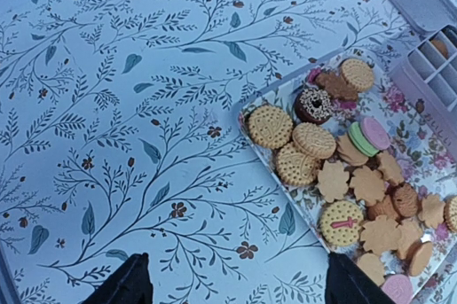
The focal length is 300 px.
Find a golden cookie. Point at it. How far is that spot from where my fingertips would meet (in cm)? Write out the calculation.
Where the fingertips would meet: pixel (239, 270), depth ≈ 9.4 cm
Golden cookie: pixel (296, 167), depth ≈ 29.5 cm
Ahead = object depth - fingertip depth = 29.5 - 9.4 = 20.1 cm
Right of the fingertips ≈ 5.8 cm
Down from the fingertips ≈ -0.1 cm
Total distance = sqrt(ahead^2 + right^2 + down^2) = sqrt(20.1^2 + 5.8^2 + (-0.1)^2) = 20.9 cm
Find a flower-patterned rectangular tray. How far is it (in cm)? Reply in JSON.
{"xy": [424, 160], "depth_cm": 33.0}
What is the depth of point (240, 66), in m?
0.361
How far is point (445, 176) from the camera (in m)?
0.323
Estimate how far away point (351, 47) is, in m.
0.402
